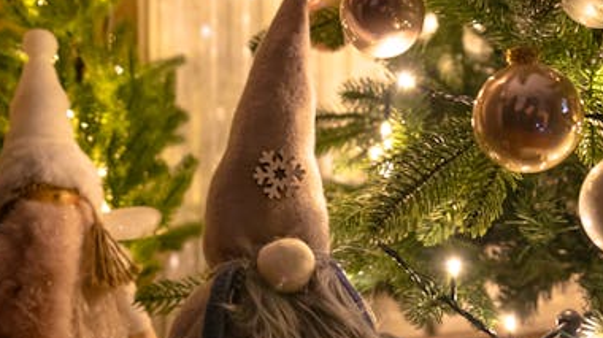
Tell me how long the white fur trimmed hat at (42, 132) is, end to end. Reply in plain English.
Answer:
14.6 centimeters, roughly.
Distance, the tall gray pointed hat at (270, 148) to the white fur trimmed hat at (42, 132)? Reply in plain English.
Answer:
About 37.0 centimeters.
